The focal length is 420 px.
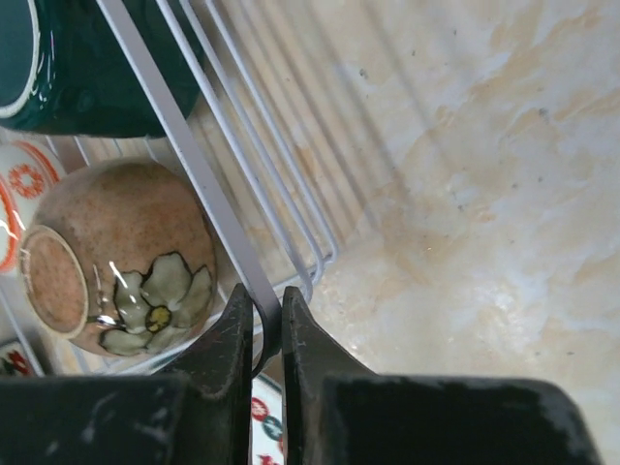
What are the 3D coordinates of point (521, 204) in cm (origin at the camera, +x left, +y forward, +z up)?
(-9.5, 19.4, 1.2)

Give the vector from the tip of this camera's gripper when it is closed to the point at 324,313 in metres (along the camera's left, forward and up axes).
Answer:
(-0.022, 0.104, -0.027)

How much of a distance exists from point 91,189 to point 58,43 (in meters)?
0.080

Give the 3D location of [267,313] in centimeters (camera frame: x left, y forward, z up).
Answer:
(1.3, 12.9, -2.5)

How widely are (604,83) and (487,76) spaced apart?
1.72 inches

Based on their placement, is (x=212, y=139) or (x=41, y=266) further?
(x=212, y=139)

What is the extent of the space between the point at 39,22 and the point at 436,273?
207 millimetres

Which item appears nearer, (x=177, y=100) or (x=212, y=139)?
(x=177, y=100)

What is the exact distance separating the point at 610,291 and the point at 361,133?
0.132 meters

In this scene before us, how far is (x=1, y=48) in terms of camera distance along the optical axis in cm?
17.0

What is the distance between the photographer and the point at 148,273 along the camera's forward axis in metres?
0.216

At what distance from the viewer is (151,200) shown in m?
0.224

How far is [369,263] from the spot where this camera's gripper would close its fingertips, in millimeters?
96

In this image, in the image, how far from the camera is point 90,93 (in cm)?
17.8

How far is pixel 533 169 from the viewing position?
190mm

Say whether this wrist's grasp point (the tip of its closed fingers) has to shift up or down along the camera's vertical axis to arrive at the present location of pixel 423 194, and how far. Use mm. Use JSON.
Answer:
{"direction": "up", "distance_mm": 41}

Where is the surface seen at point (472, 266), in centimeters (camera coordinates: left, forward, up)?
(-7.9, 20.9, -1.7)

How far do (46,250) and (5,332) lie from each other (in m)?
0.324

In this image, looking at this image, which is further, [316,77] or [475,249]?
[316,77]

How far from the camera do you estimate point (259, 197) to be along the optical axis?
25.3cm

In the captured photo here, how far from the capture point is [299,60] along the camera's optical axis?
0.230 meters

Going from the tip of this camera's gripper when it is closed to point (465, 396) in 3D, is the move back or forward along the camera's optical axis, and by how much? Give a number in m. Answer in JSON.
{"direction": "back", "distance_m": 0.114}

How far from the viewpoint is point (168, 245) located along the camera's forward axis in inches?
8.76

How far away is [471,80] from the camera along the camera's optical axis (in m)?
0.194

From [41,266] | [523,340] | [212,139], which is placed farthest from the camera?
[212,139]

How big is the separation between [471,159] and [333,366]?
0.497ft

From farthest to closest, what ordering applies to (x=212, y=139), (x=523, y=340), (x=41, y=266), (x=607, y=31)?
(x=212, y=139), (x=41, y=266), (x=523, y=340), (x=607, y=31)
